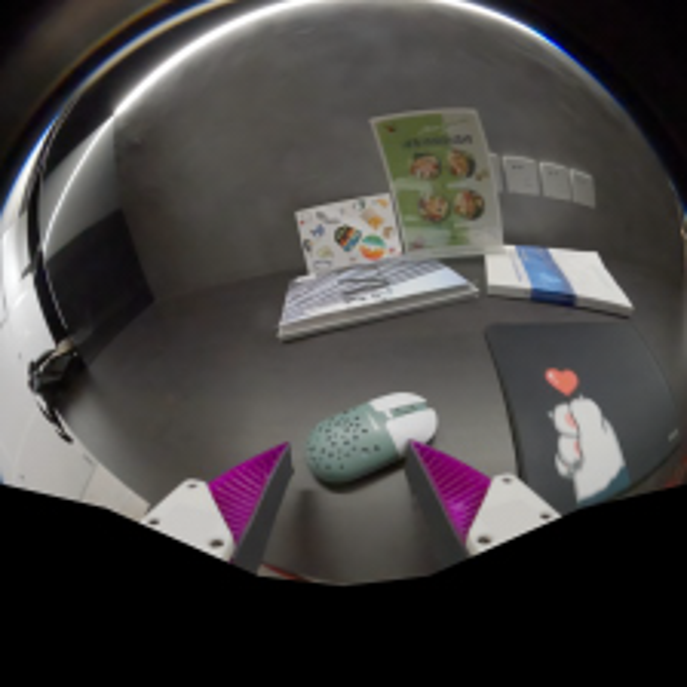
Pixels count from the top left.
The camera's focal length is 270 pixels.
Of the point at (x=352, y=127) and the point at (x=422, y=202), the point at (x=352, y=127) is higher.
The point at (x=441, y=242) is five centimetres above the table.
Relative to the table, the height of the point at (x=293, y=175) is twenty-four centimetres.
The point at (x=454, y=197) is fourteen centimetres above the table.
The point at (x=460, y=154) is twenty-three centimetres above the table.
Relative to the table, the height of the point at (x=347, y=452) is four centimetres.
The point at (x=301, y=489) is zero centimetres above the table.
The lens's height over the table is nineteen centimetres.
